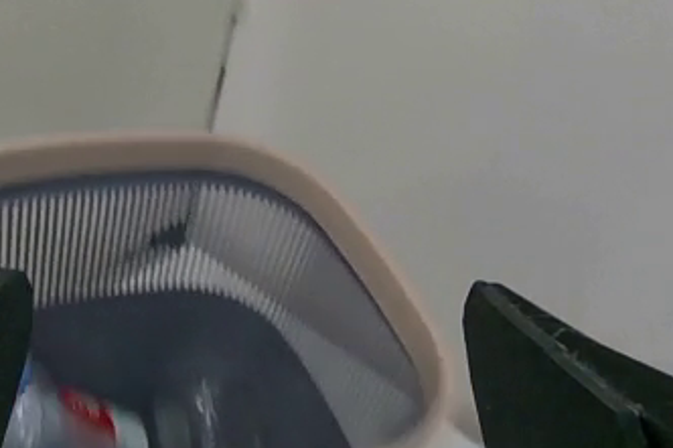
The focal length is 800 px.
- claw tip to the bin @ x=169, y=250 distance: 393 millimetres
